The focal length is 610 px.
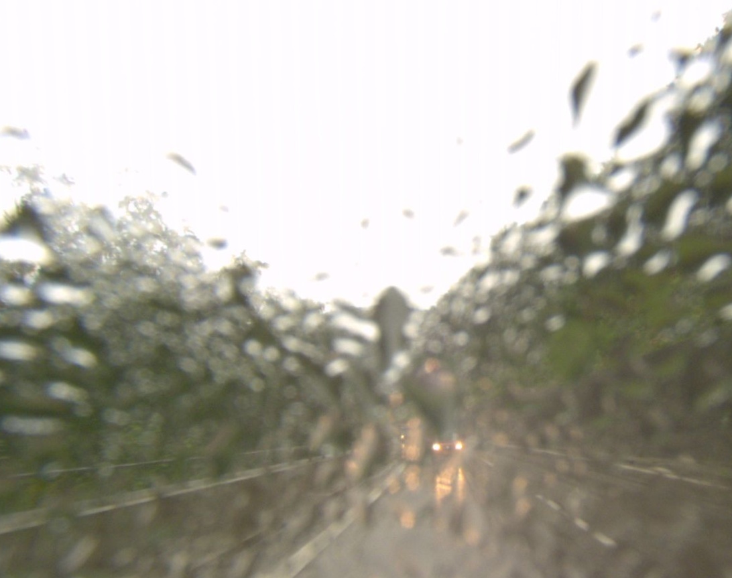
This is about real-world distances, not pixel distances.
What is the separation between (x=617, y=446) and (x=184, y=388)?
747 inches

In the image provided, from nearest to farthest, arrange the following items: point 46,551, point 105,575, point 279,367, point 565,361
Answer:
point 46,551, point 105,575, point 279,367, point 565,361

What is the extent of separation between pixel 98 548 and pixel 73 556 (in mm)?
423

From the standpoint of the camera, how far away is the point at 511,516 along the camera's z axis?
1018 centimetres

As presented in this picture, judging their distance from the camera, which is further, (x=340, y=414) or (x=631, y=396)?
(x=340, y=414)

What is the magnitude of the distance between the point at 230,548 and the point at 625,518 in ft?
21.8

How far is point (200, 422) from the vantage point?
27168 millimetres

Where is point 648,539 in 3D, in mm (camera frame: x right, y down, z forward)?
(4129, 3569, 7927)

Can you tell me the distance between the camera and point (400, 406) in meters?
6.39

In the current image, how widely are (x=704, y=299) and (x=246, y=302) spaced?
35.7 m

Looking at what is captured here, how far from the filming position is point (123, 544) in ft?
21.3

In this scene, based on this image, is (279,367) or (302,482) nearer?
(302,482)

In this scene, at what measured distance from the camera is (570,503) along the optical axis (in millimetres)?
12210

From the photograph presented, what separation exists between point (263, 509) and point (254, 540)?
249 centimetres

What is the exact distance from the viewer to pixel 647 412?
75.2 feet

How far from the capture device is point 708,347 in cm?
1935

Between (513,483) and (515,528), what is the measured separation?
8.22 metres

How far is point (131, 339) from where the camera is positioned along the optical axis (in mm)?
23709

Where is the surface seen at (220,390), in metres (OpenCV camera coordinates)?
(-5.38, 3.91, 23.75)

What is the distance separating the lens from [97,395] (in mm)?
22825

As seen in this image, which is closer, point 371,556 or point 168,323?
point 371,556

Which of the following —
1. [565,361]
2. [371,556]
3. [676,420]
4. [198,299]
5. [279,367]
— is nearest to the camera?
[371,556]

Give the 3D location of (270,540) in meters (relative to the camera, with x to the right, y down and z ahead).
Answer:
(-1.46, 3.78, 8.92)
